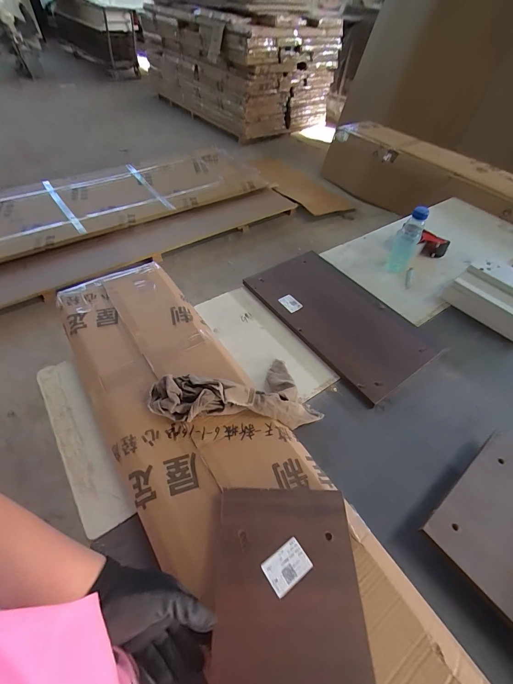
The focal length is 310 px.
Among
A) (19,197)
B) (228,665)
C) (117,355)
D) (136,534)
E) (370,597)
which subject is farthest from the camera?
(19,197)

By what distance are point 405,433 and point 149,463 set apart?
49.6 centimetres

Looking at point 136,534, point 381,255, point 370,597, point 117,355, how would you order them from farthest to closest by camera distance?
1. point 381,255
2. point 117,355
3. point 136,534
4. point 370,597

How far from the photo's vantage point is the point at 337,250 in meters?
1.09

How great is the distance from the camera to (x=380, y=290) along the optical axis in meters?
0.95

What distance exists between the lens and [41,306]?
5.638 feet

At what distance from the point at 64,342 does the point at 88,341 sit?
3.889 ft

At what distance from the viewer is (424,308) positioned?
900 mm

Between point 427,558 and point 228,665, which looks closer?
point 228,665

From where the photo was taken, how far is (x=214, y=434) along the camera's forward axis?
0.55 m

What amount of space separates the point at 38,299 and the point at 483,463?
2052 millimetres

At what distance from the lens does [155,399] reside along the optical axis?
0.56 meters

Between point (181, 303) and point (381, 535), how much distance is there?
0.63m

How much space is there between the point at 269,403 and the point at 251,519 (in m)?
0.19

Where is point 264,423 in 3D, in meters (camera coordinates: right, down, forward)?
(0.015, 0.149, 0.568)

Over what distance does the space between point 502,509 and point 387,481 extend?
17.5cm

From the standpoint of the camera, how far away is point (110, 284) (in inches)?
30.66

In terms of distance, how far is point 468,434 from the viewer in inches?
24.70

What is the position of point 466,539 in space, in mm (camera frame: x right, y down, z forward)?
(326, 306, 479)

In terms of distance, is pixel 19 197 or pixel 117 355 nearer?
pixel 117 355

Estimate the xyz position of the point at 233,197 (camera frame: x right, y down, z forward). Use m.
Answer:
(-0.196, -1.252, 2.671)

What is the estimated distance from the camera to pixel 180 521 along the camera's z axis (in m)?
0.46

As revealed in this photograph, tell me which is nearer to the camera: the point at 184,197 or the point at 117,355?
the point at 117,355
